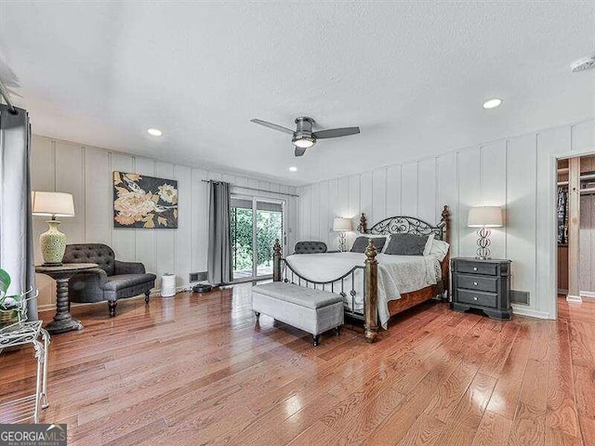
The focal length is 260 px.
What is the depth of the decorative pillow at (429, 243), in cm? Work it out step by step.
Opposite edges: (432, 234), (425, 255)
Real size ≈ 36.3 cm
Size in pixels = √((432 − 425)² + (255 − 234)²) = 22 px
Depth = focal length × real size ÷ size in pixels = 260 × 36.3 ÷ 22 = 429.0 cm
